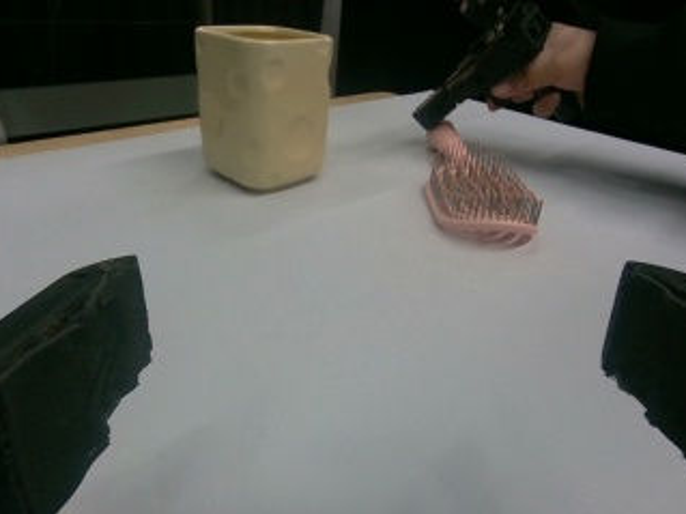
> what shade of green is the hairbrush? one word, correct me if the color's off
Pink
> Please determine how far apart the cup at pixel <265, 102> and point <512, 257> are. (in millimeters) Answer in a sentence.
My estimate is 199mm.
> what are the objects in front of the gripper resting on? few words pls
on a white tabletop
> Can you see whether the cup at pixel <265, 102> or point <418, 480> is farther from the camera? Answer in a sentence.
I'd go with the cup at pixel <265, 102>.
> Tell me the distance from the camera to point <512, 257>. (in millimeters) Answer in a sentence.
The depth is 313mm.
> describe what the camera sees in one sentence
A white table with a cream square cup and a pink hairbrush, whose handle is touched by a black tool in someone's hand, with dark gripper jaws at both edges of the view.
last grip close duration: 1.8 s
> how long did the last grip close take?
1.8 s
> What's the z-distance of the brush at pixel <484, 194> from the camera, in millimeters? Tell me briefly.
Estimated at 345mm.
